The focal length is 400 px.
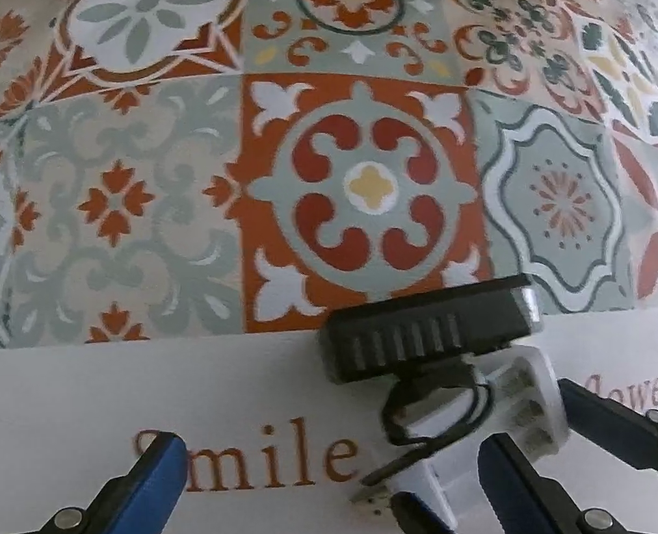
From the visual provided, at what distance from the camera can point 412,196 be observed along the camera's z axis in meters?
0.148

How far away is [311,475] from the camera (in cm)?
12.8

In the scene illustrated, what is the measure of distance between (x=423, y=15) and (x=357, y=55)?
4.7cm

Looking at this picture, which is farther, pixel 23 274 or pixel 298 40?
pixel 298 40

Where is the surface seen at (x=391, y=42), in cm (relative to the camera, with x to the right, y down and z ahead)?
(2.7, -10.1, 15.7)

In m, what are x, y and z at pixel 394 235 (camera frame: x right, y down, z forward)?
(0.024, -0.012, 0.144)

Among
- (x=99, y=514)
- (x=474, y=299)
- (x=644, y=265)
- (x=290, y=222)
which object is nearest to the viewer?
(x=99, y=514)

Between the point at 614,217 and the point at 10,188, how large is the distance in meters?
0.277

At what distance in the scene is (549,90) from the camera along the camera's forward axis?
0.170m

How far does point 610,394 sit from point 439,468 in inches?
4.07

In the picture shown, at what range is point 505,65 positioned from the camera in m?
0.165

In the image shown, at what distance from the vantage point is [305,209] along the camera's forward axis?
0.460 feet

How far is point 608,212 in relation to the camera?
0.545 ft

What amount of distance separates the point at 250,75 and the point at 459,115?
87 mm

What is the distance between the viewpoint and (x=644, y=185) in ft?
0.576

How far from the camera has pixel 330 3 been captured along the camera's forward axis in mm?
156

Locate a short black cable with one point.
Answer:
[402, 440]

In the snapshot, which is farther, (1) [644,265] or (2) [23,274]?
(1) [644,265]

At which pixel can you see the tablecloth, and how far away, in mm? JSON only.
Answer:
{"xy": [370, 82], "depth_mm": 152}
